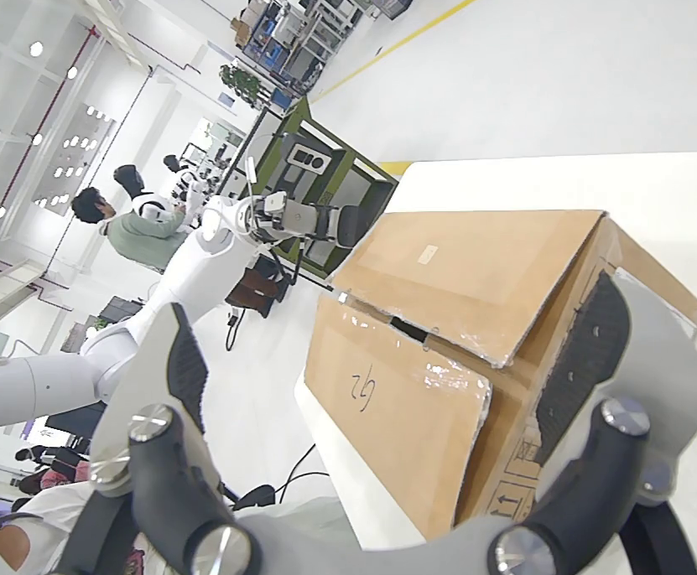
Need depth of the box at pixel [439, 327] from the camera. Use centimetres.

29.2 centimetres

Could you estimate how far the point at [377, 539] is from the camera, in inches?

20.8 inches

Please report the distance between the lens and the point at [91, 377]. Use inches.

24.8 inches

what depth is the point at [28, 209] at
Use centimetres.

607.6 centimetres

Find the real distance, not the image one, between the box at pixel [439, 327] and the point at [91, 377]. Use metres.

0.575 metres

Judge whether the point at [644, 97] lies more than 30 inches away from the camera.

yes

